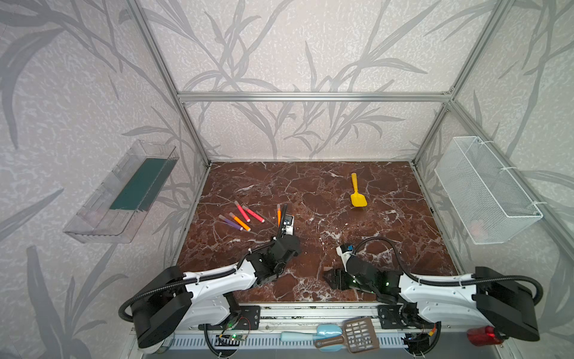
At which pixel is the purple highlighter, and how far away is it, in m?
(221, 217), 1.001 m
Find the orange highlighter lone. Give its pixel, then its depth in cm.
(247, 228), 96.5 cm
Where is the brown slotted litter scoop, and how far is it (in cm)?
(360, 335), 72.4 cm
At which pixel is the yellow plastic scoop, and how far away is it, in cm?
(358, 199), 106.0 cm
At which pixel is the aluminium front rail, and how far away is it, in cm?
(275, 315), 76.5 cm
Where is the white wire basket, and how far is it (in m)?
(486, 211), 0.784 m
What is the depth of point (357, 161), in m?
1.24
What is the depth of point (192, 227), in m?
0.98
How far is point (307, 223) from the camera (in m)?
0.99
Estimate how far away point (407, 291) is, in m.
0.57
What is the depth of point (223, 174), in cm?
118.1
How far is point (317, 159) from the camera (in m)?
1.27
